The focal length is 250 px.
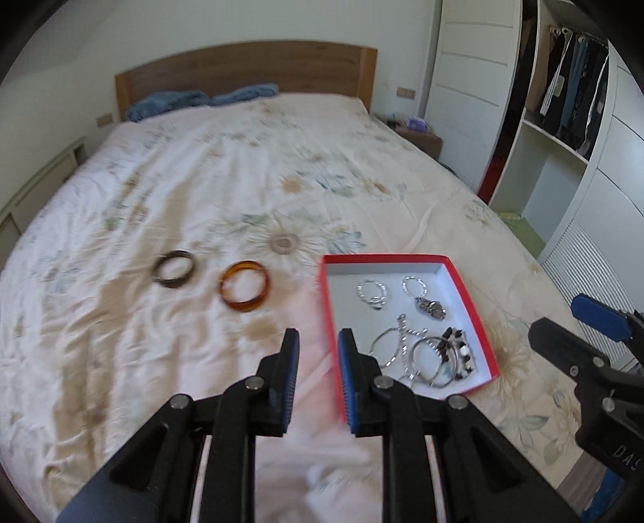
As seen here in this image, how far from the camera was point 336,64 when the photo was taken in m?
1.253

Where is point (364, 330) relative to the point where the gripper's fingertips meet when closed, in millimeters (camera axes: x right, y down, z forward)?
(56, 39, 168)

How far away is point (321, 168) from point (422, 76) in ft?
5.743

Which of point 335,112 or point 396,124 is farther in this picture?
point 396,124

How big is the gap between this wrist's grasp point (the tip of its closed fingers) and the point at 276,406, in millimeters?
62

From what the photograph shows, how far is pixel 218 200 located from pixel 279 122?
0.677 meters

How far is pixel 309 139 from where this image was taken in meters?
0.788

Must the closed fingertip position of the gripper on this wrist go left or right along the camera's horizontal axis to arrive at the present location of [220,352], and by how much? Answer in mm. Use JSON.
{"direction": "left", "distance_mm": 117}

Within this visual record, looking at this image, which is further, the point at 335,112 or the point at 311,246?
the point at 335,112

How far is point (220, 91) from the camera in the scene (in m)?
1.209

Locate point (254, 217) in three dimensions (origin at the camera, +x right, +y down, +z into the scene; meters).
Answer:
(-0.116, -0.097, 0.433)

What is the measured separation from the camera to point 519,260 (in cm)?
39.6

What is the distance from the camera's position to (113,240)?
37.3cm

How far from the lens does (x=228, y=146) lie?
70.5cm

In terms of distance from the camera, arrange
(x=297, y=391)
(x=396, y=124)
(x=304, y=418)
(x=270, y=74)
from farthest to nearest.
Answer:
1. (x=396, y=124)
2. (x=270, y=74)
3. (x=297, y=391)
4. (x=304, y=418)

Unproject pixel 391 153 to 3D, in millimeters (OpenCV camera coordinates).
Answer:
(248, -405, 756)

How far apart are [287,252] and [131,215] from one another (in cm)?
39.4

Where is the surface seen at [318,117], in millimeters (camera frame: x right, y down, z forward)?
(-2, -742, 1033)

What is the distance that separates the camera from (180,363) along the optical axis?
9.93 inches

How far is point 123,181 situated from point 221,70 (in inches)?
46.48

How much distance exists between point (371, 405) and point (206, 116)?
1.325 meters

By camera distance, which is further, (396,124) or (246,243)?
(396,124)

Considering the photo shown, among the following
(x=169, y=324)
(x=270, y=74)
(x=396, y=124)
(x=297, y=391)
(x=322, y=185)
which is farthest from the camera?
(x=396, y=124)

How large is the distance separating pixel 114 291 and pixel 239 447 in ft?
1.230

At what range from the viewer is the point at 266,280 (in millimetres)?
324

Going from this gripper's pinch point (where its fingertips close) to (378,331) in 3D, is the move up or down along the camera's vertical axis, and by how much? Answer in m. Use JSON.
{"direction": "down", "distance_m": 0.042}

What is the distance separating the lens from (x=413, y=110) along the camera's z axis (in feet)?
5.415
